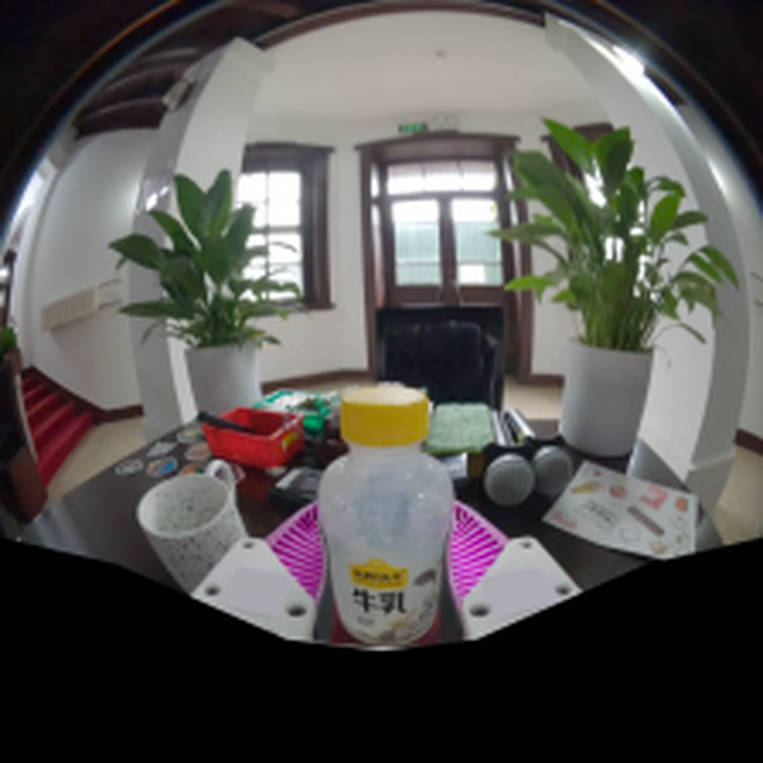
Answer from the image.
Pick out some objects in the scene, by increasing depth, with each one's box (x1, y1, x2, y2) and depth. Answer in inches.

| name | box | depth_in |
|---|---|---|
| white speckled mug | [136, 460, 245, 593] | 8.5 |
| red plastic basket | [201, 409, 303, 470] | 14.4 |
| round sticker | [146, 456, 177, 477] | 14.5 |
| green sponge | [422, 402, 494, 453] | 15.5 |
| round sticker | [184, 443, 211, 460] | 16.5 |
| potted green plant | [109, 170, 300, 412] | 19.0 |
| round sticker | [177, 426, 204, 443] | 19.1 |
| black leather chair | [378, 307, 504, 409] | 32.2 |

